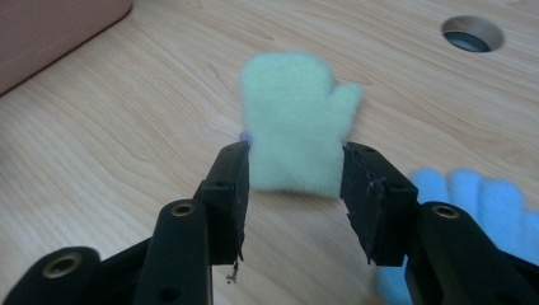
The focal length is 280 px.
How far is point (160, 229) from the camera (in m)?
0.06
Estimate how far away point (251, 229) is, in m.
0.17
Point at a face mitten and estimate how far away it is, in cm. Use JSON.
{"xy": [300, 108], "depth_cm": 18.5}
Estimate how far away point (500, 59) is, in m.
0.23
